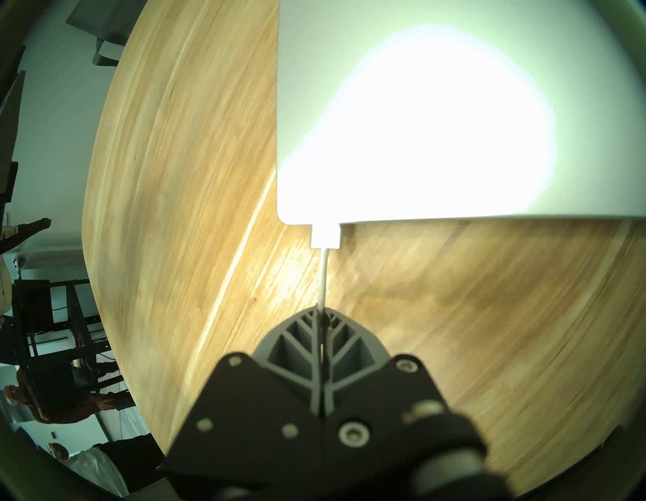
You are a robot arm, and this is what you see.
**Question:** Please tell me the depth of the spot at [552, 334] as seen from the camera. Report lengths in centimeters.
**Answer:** 8.4 centimetres

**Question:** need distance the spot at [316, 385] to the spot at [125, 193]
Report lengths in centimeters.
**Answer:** 36.4 centimetres

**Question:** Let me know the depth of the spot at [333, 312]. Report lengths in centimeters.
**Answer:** 11.3 centimetres

